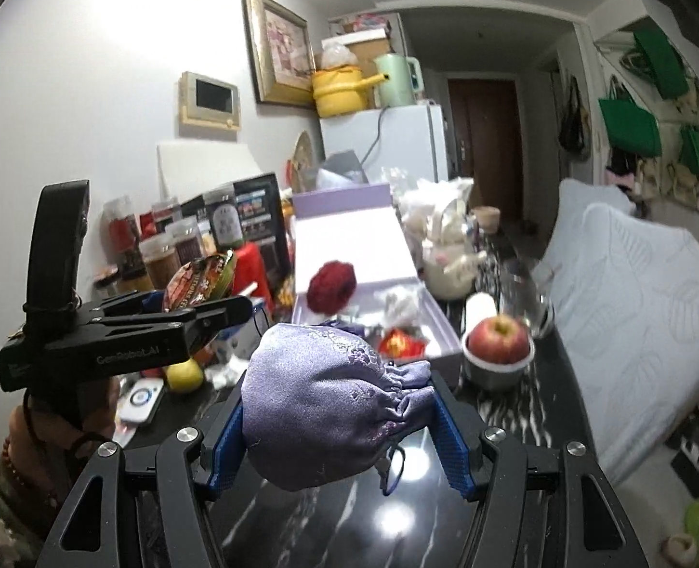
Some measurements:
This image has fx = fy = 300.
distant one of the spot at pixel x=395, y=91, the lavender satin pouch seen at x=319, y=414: the spot at pixel x=395, y=91
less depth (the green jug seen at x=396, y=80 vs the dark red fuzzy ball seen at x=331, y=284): the dark red fuzzy ball
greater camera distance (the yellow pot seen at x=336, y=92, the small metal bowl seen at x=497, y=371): the yellow pot
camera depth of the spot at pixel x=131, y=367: 4.4 in
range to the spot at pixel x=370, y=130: 43.0 in
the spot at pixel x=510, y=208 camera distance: 137.7 in
